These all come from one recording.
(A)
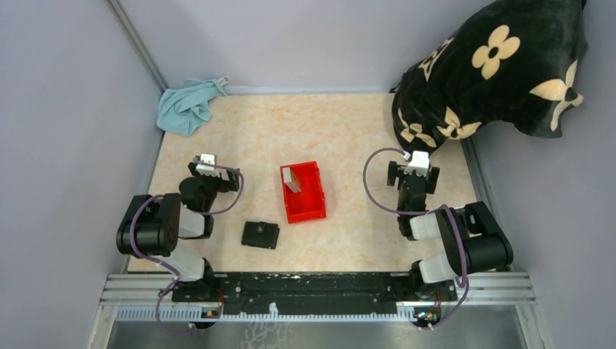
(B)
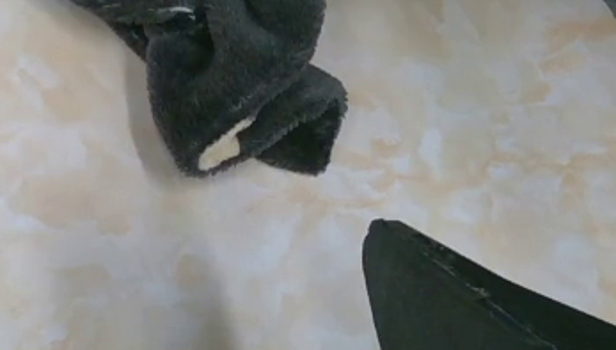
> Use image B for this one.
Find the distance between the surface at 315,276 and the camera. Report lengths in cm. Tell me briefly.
The camera is 22.8 cm from the surface at 315,276.
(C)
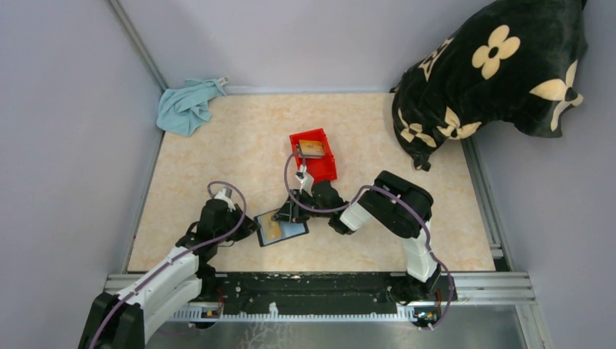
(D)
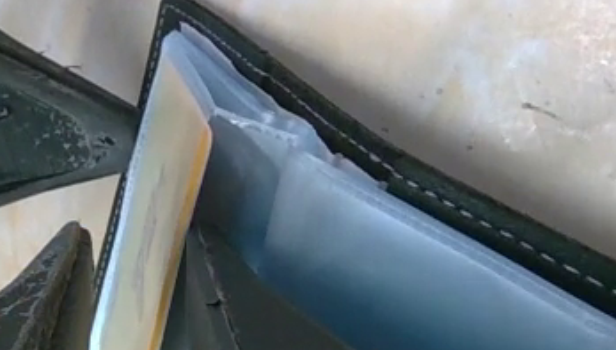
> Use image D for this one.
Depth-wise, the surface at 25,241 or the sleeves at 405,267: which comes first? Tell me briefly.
The sleeves at 405,267 is nearer.
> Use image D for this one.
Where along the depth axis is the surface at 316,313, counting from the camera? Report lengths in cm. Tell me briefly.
13.0 cm.
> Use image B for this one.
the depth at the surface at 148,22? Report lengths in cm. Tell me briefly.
It's about 22.0 cm away.
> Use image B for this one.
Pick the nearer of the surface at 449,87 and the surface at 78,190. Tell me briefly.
The surface at 78,190 is closer.
